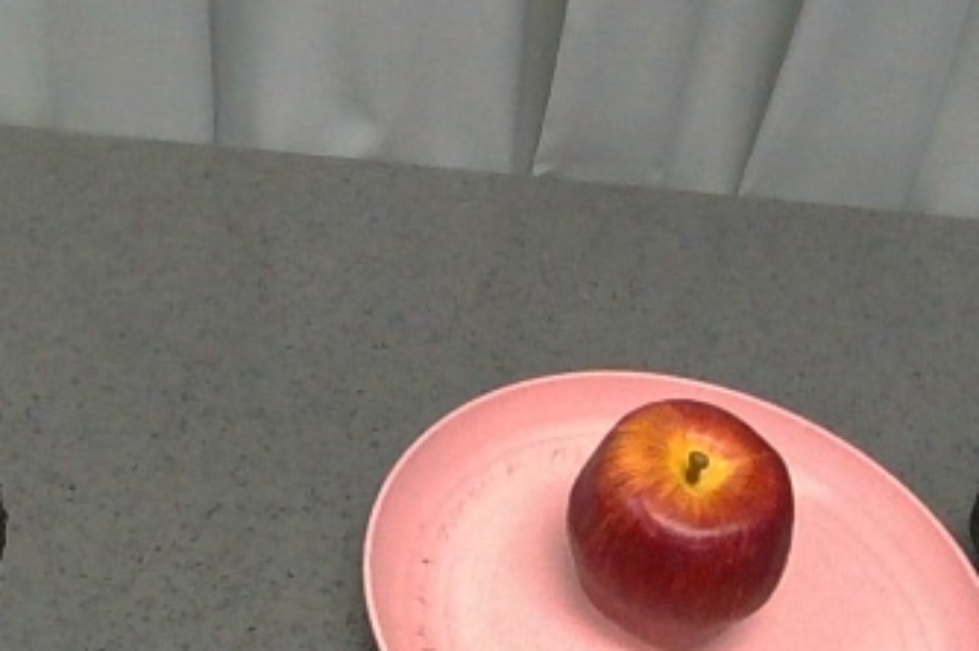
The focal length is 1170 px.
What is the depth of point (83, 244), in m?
0.645
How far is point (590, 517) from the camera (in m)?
0.407
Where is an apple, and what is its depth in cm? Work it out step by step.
Location: (678, 514)
Opposite edges: (597, 606), (763, 440)
Size in the image = √((763 - 597)² + (606 - 440)²) = 235 px
Physical size ≈ 8.2 cm
Depth = focal length × physical size / size in the image = 1170 × 8.2 / 235 = 40.8 cm
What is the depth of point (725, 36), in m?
0.675
